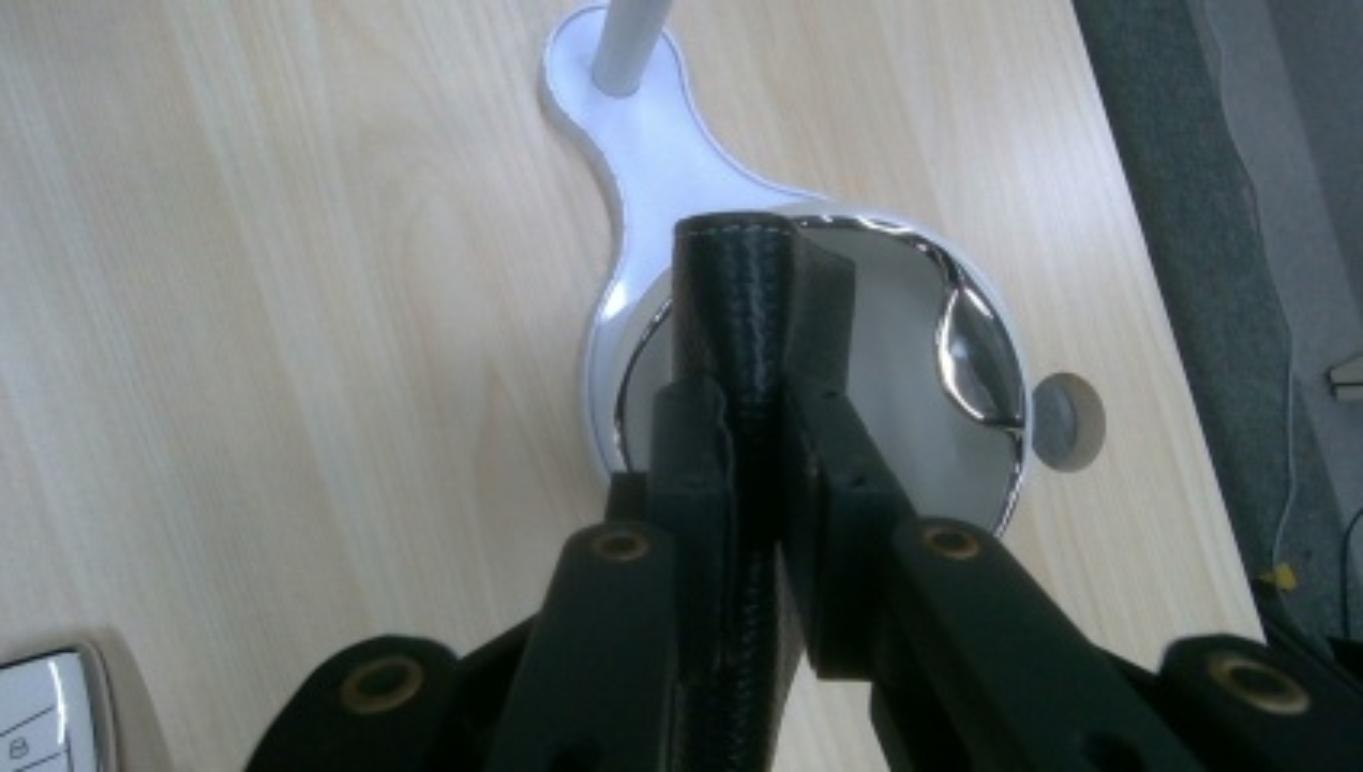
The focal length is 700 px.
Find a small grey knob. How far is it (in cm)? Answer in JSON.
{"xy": [1065, 422], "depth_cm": 34.7}
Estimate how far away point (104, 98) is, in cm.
24.3
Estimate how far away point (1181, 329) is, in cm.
118.9
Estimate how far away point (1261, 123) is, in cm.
128.2
